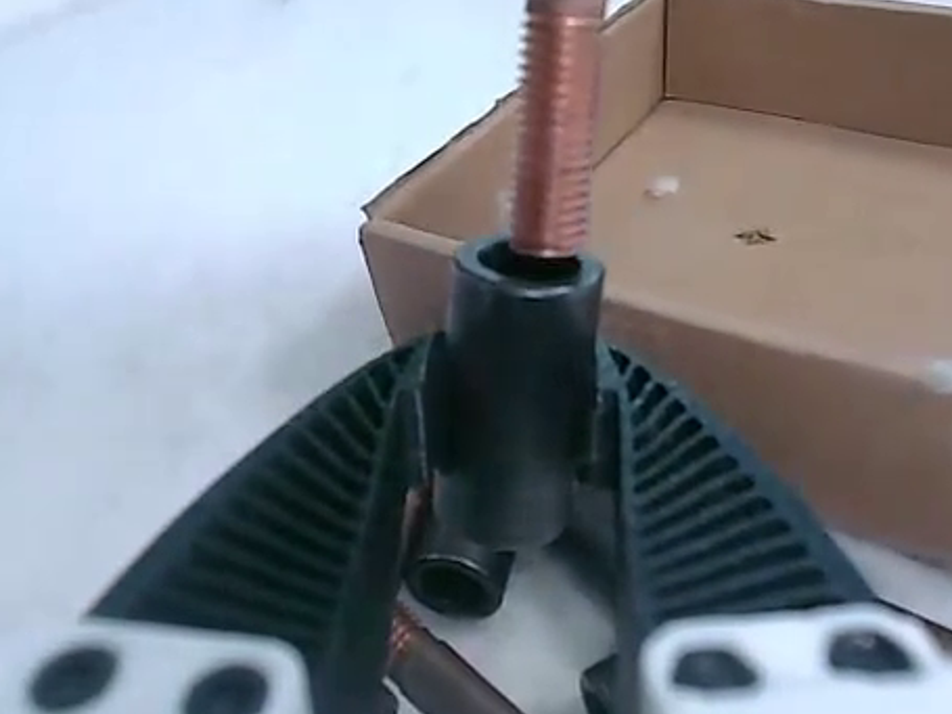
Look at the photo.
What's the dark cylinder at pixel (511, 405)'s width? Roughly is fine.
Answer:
2 cm
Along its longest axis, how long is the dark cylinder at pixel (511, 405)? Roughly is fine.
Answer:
4 cm
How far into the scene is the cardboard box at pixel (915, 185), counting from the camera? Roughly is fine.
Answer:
27 cm
